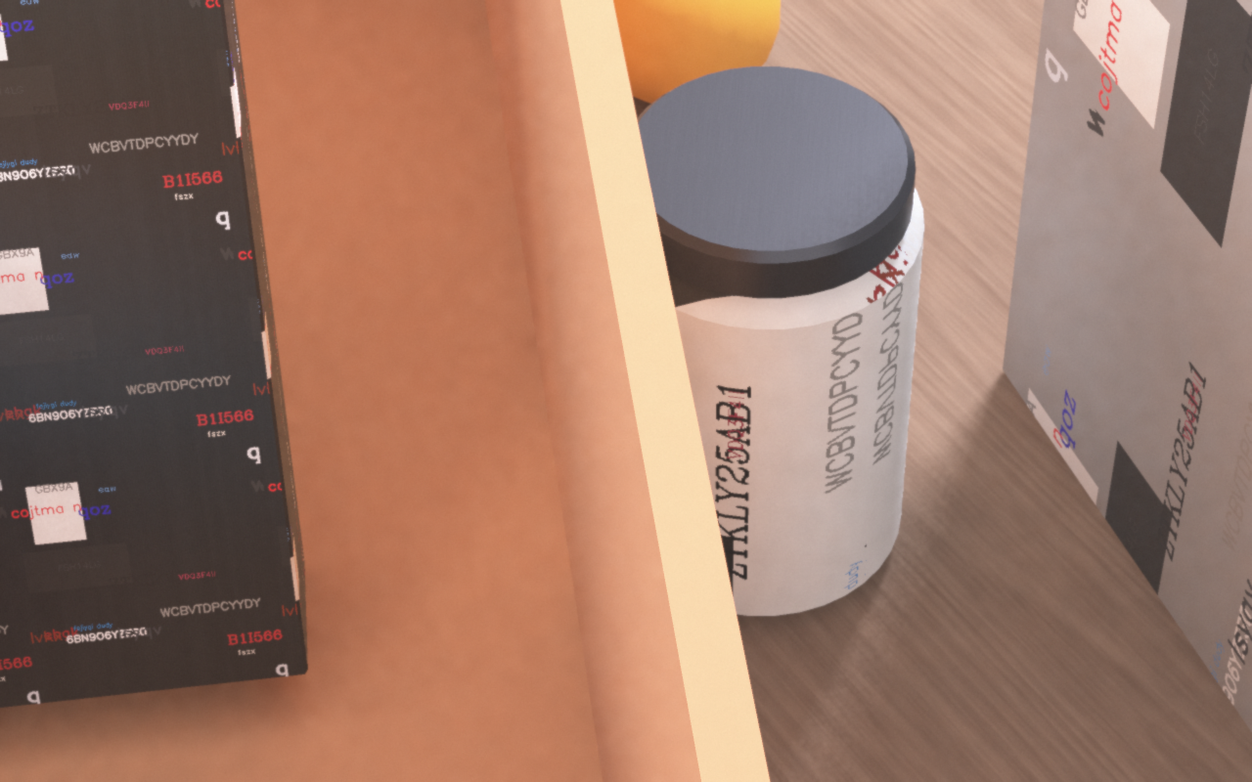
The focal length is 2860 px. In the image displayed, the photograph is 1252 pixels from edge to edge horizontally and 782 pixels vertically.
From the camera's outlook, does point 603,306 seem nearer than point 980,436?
Yes

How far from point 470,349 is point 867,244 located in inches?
7.14

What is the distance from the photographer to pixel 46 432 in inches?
26.06

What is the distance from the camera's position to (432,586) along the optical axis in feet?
2.43

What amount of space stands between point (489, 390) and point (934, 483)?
0.12 meters

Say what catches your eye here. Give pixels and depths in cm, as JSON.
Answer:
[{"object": "jar", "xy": [792, 318], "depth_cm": 65.5}]

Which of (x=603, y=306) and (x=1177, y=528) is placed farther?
(x=1177, y=528)

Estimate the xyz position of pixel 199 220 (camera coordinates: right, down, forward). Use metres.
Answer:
(-0.096, -0.038, 0.643)

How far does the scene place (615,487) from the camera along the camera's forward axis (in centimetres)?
54.8

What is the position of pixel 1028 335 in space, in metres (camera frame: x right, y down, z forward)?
(0.109, -0.015, 0.771)

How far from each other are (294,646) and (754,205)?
157mm

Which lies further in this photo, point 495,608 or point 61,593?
point 495,608

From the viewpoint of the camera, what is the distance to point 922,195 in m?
0.85

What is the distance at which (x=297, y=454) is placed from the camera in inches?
30.49

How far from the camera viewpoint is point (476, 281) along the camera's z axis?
0.82m

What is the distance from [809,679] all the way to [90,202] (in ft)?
0.72

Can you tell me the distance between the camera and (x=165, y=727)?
2.331ft

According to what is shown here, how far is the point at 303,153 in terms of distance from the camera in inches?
33.86
